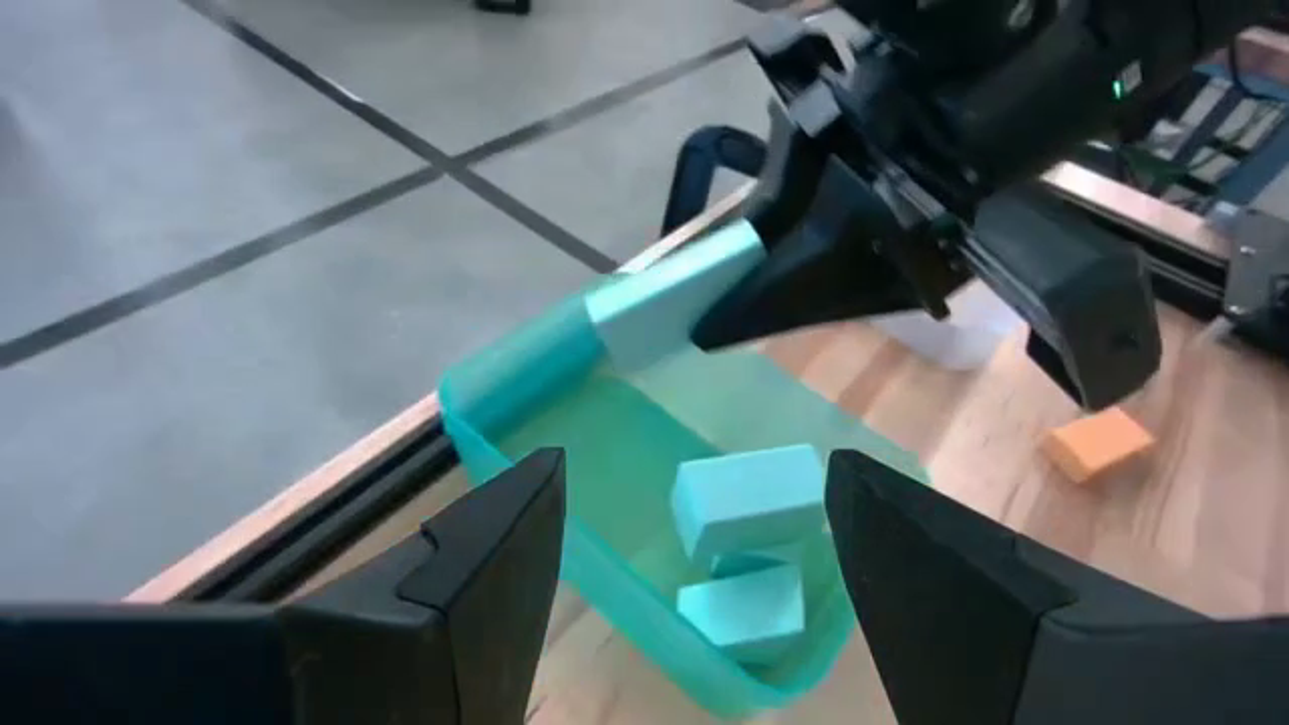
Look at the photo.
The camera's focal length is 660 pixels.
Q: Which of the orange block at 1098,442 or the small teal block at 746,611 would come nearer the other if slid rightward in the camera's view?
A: The small teal block.
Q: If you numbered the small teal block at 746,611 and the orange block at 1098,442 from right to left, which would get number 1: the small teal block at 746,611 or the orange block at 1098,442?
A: The orange block.
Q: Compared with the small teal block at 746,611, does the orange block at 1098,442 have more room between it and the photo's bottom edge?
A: Yes.
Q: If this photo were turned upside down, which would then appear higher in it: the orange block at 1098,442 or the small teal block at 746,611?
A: The small teal block.
